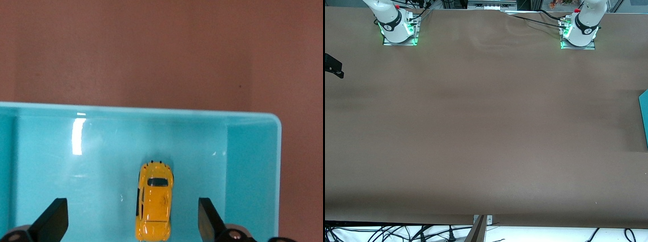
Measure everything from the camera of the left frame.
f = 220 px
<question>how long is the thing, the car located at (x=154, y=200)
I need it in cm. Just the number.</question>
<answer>9.1</answer>
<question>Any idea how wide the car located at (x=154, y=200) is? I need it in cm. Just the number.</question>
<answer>4.0</answer>
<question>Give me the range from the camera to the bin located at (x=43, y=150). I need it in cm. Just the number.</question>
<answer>28.1</answer>
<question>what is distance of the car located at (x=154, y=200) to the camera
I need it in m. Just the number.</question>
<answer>0.253</answer>
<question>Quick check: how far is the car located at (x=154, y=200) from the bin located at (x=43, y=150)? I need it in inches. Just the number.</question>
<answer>6.1</answer>
